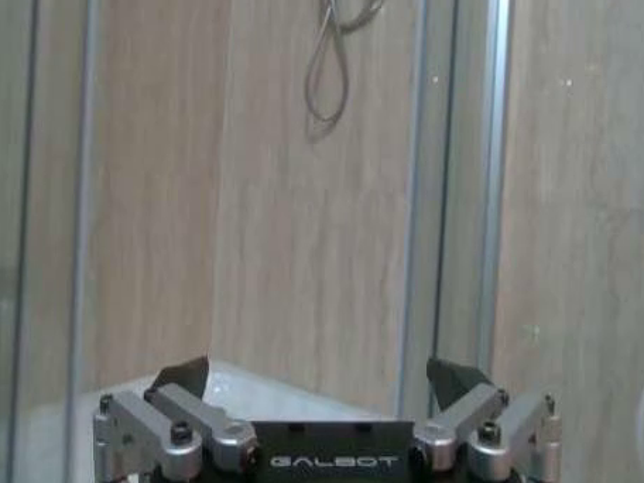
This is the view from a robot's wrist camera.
Point (x=365, y=189) and point (x=67, y=33): which of them is farther from the lens? Answer: point (x=365, y=189)
Point (x=348, y=88) and point (x=10, y=75): which of them is farther from the lens? Answer: point (x=348, y=88)
Point (x=54, y=363) and point (x=157, y=157): which of them is farther from the lens? Answer: point (x=157, y=157)
